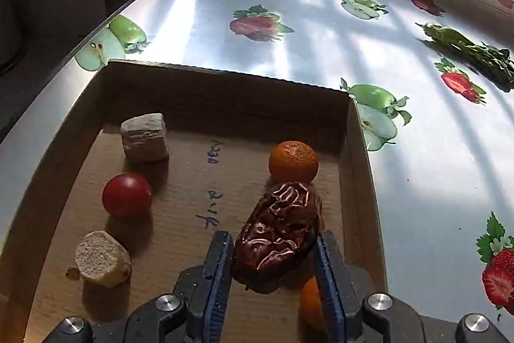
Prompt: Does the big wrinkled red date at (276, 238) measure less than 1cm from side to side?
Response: No

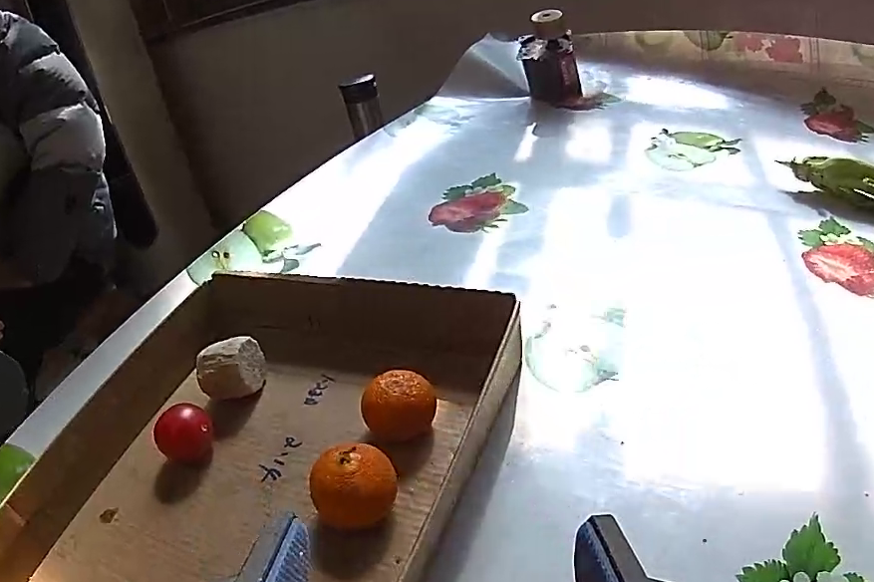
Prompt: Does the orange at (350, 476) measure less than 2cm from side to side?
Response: No

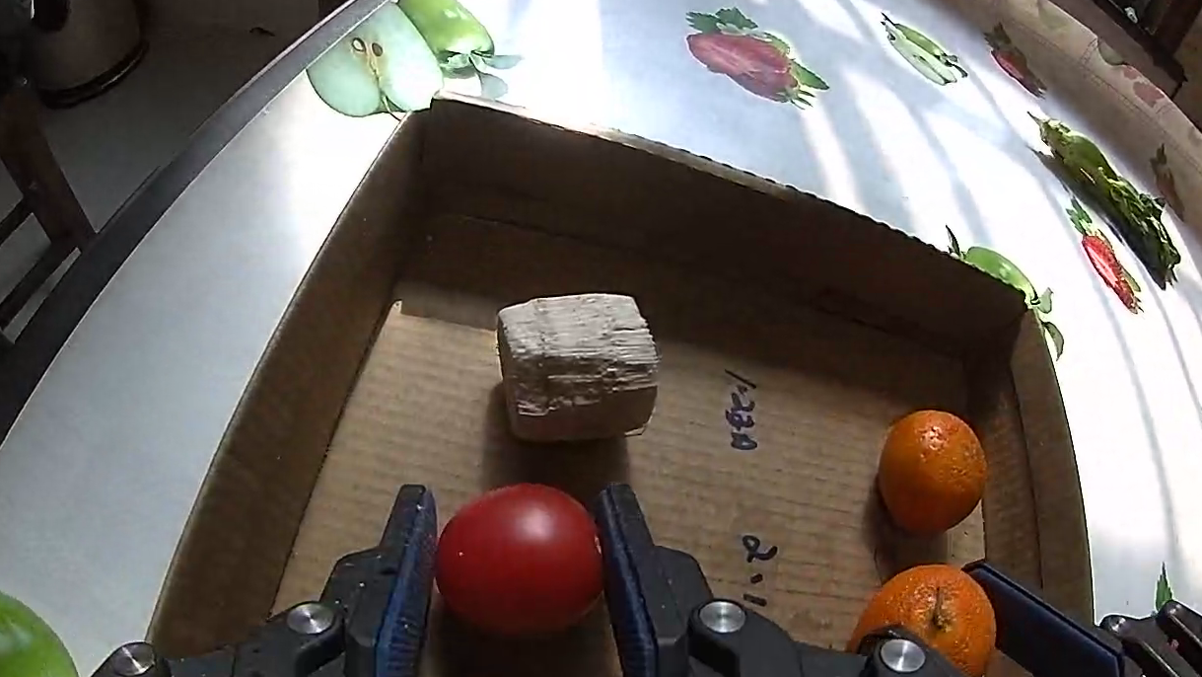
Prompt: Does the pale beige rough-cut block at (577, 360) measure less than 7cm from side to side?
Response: Yes

